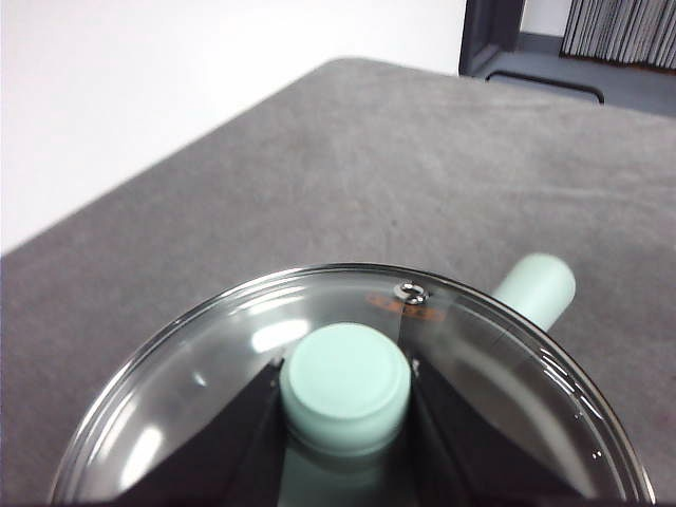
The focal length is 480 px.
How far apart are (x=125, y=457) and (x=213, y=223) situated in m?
0.338

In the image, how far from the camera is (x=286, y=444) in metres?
0.105

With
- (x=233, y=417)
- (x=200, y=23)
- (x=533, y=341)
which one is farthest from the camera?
(x=200, y=23)

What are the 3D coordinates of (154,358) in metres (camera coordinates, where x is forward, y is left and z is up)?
(0.166, 0.066, -0.036)

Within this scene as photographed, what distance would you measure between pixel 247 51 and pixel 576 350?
0.522 m

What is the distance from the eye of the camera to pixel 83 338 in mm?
363

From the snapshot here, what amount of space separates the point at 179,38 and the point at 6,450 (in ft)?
1.404

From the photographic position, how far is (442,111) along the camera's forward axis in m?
0.645

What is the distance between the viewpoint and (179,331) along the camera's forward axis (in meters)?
0.174

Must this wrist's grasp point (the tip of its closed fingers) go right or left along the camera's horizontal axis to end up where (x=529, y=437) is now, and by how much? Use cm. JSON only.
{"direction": "right", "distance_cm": 5.8}

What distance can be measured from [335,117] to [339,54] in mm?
236

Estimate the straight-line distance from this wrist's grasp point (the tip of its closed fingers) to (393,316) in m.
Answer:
0.068

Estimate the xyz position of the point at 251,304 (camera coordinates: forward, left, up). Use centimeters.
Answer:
(18.7, 3.7, -2.0)

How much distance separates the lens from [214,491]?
2.73 inches

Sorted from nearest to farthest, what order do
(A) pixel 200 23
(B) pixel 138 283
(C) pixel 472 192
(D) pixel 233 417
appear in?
(D) pixel 233 417 < (B) pixel 138 283 < (C) pixel 472 192 < (A) pixel 200 23

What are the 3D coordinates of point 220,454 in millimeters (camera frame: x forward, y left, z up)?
(78, 20, -32)

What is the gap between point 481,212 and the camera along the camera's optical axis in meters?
0.475

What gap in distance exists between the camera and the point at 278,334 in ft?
0.607

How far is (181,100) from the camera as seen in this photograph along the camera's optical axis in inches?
21.97

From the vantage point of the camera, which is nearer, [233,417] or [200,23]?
[233,417]

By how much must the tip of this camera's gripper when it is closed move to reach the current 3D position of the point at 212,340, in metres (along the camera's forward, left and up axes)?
(0.054, 0.050, -0.002)

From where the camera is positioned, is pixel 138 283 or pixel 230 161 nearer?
pixel 138 283

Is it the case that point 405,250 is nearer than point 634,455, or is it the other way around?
point 634,455

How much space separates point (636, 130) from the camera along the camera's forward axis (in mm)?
598

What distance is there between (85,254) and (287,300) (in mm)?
325

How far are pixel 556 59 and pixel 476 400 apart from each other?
129.33 inches

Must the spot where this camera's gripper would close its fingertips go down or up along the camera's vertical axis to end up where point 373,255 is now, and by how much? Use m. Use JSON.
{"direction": "up", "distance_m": 0.029}
